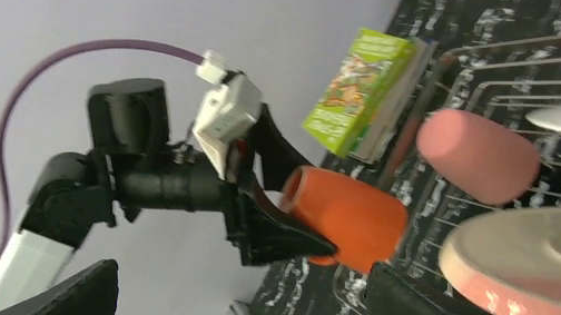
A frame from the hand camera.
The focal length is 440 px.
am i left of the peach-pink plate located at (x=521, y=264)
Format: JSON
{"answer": true}
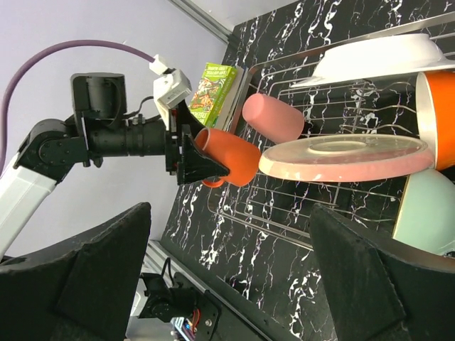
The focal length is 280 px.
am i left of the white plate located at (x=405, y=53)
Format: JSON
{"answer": true}
